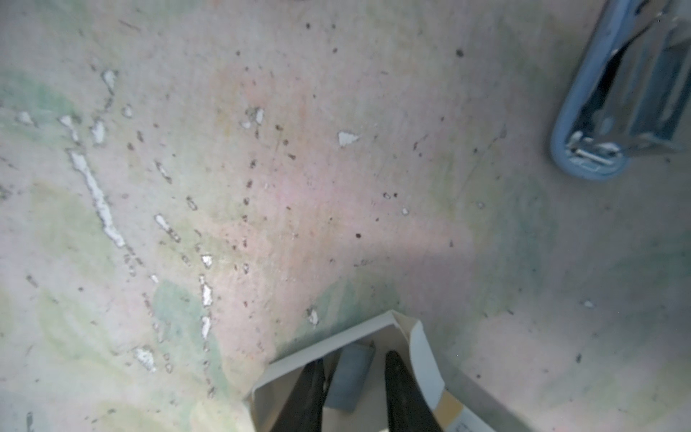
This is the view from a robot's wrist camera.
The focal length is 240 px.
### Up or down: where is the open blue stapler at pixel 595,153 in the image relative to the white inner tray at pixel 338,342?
up

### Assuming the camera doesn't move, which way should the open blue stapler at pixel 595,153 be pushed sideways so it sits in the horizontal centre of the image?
left

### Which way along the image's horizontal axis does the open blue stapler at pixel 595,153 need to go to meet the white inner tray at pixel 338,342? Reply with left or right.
left

